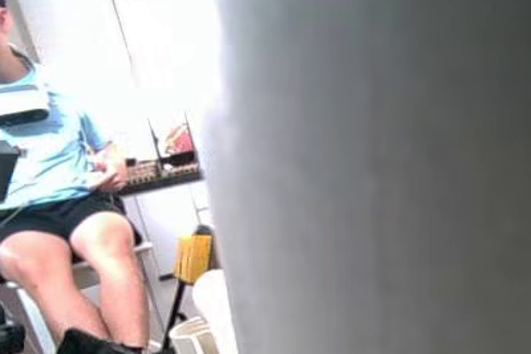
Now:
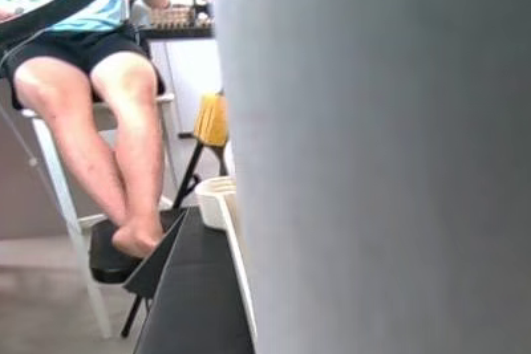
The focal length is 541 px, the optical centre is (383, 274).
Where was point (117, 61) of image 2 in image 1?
[94, 222]
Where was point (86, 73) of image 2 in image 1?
[66, 238]
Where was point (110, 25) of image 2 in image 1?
[85, 191]
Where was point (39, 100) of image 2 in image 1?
[19, 271]
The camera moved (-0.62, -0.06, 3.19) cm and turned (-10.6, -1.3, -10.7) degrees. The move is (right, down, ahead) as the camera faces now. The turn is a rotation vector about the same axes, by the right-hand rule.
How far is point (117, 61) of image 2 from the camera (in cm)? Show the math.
In image 1: (94, 222)
Lens distortion: small
Corrected for the turn = (94, 222) rotated by (10.6, 1.3, 10.7) degrees = (122, 65)
Disparity in x = 122 - 117 = 5 px, too small to triangulate
Depth by eye ≈ 109.1 cm
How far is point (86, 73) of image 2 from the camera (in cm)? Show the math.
In image 1: (66, 238)
Lens distortion: small
Corrected for the turn = (66, 238) rotated by (10.6, 1.3, 10.7) degrees = (92, 77)
Disparity in x = 92 - 86 = 6 px, too small to triangulate
Depth by eye ≈ 109.9 cm
